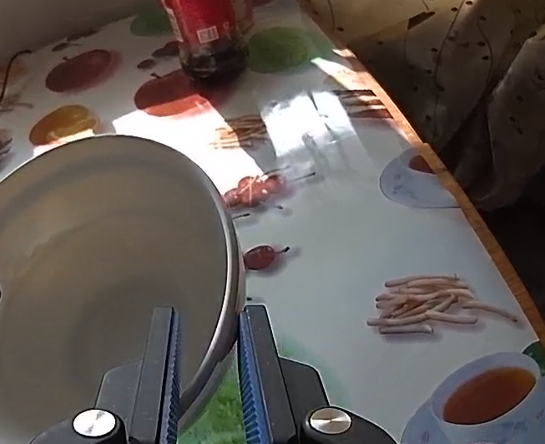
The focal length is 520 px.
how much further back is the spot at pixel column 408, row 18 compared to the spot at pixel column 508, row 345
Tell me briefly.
Roughly 276mm farther from the camera.
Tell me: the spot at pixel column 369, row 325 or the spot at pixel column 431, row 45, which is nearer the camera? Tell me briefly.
Looks like the spot at pixel column 369, row 325.
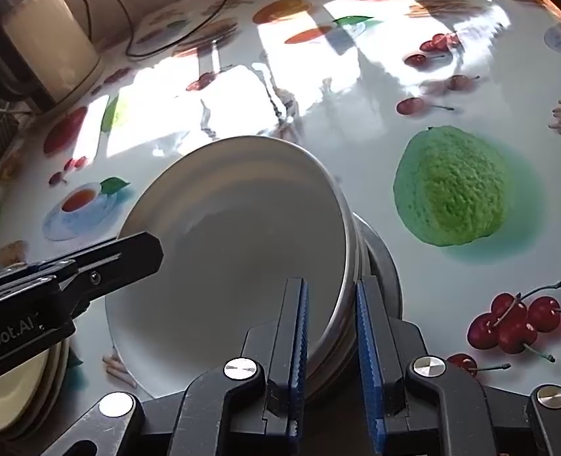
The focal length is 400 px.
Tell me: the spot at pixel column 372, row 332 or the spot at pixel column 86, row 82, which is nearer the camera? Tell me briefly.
Looks like the spot at pixel column 372, row 332.
